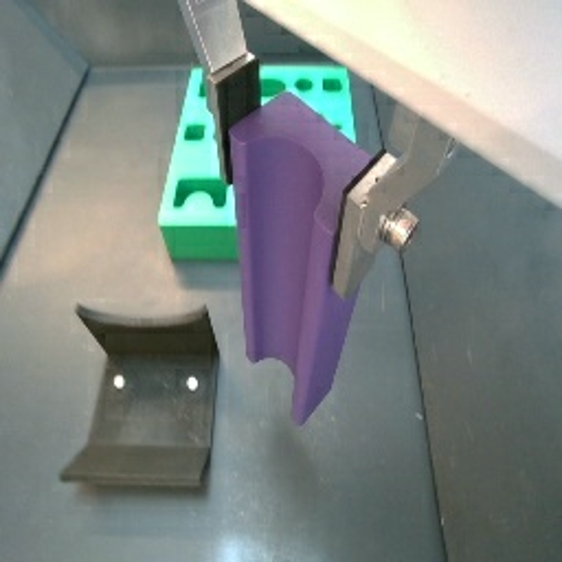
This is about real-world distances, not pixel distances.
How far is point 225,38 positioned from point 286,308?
11.5 centimetres

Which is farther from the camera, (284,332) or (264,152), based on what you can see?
(284,332)

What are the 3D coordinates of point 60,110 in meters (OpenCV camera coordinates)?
(-0.340, -0.203, 0.538)

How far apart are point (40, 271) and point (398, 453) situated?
437mm

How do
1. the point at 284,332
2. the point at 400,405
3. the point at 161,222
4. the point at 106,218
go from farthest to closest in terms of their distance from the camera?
the point at 106,218 > the point at 161,222 > the point at 400,405 > the point at 284,332

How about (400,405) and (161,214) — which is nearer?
(400,405)

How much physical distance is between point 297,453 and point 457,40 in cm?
30.2

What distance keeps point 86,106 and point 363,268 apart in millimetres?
590

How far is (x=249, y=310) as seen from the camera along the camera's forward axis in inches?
8.42

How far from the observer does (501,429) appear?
0.27 m

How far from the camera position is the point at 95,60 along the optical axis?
595 millimetres

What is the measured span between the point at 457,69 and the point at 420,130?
23 millimetres

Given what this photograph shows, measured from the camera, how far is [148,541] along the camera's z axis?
0.29 metres

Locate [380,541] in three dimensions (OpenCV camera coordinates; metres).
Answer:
(0.090, 0.166, 0.289)

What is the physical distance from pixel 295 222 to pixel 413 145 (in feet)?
0.26

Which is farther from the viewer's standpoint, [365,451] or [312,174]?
[365,451]

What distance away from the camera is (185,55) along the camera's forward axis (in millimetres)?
588

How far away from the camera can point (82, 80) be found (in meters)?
0.58

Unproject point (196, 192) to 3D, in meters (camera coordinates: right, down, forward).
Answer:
(-0.097, -0.083, 0.424)

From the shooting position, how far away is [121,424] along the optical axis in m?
0.33

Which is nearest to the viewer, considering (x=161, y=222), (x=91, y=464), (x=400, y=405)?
(x=91, y=464)

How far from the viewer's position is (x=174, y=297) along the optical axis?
0.40 meters

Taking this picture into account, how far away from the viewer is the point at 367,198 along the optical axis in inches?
4.20
